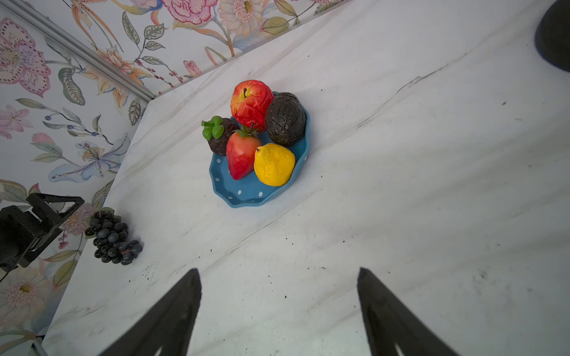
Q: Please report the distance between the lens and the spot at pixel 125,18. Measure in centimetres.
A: 51.4
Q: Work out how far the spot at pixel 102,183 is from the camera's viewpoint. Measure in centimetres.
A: 65.3
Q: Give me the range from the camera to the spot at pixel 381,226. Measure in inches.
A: 8.4
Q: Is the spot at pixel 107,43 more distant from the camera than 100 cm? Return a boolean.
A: False
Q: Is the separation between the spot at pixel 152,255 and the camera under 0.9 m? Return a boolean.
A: True
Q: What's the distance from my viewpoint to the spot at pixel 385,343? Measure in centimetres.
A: 7.8
